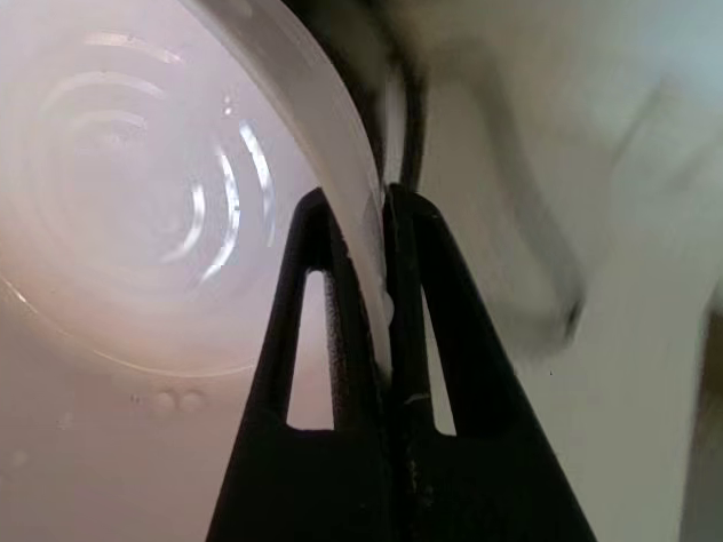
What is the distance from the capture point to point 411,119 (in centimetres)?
48.8

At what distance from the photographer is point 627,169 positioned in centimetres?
53.0

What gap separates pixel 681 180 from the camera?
0.535 m

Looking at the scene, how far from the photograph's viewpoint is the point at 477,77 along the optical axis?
0.513 m

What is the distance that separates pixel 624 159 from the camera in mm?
530

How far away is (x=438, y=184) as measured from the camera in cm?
48.8

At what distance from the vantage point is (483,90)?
513 mm
